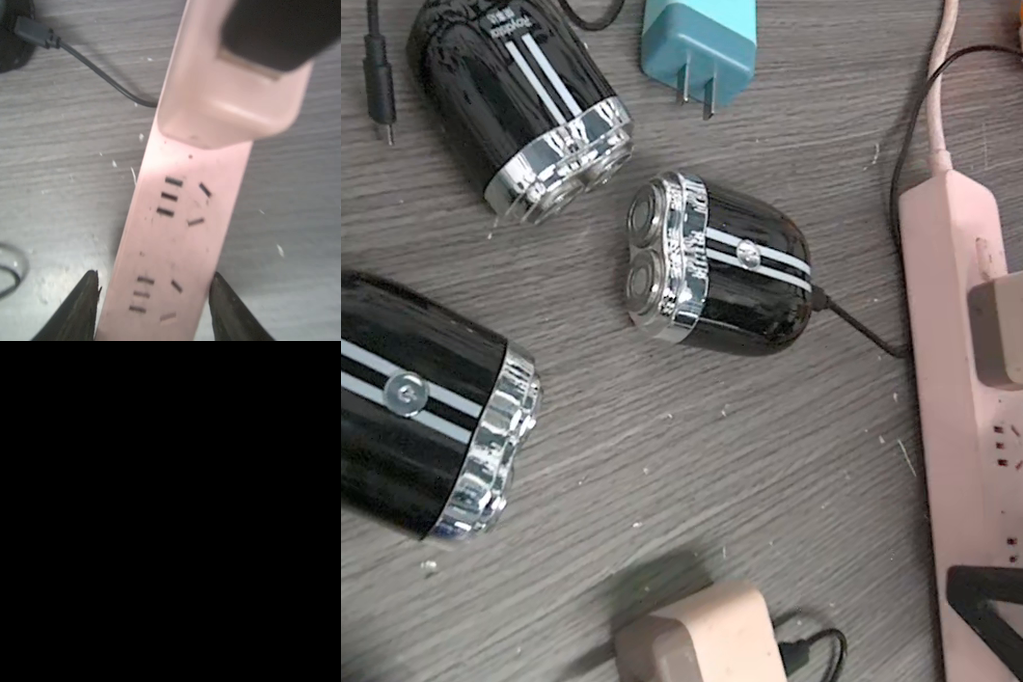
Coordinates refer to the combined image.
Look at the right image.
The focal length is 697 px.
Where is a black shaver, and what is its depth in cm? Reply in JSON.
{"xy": [726, 270], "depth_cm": 22.6}
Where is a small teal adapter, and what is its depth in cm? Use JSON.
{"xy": [699, 24], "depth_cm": 26.0}
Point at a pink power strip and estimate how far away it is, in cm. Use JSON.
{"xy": [972, 421], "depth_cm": 28.8}
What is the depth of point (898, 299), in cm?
32.4
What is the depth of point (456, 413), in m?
0.174
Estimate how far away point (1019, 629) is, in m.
0.253
